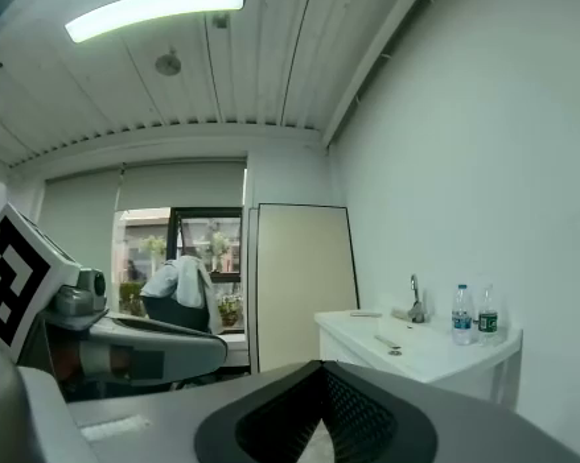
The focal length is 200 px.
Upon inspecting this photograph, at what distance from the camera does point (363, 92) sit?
179.8 centimetres

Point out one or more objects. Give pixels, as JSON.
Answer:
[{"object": "cabinet", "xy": [428, 354]}]

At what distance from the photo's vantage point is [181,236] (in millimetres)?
2624

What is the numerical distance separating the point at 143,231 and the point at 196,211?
841 mm

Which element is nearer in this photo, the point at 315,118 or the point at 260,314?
the point at 260,314

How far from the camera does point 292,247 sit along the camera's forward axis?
1.909 meters

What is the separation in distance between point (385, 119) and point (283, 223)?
1299mm

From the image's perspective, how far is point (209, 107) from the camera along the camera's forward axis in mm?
2318

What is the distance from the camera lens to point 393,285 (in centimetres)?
122.0

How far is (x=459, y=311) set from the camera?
534 mm

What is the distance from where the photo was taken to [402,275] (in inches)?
44.84

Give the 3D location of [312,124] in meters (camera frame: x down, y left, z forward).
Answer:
(-1.446, -0.260, 2.602)

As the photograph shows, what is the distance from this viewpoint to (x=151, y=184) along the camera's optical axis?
2.643 metres

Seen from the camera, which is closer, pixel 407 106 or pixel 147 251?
pixel 407 106

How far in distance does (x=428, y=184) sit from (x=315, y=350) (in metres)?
1.548

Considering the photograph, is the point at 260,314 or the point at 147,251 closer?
the point at 260,314

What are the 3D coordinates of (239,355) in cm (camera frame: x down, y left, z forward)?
(117.8, 53.3, 171.8)

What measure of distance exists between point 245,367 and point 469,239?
6.800ft
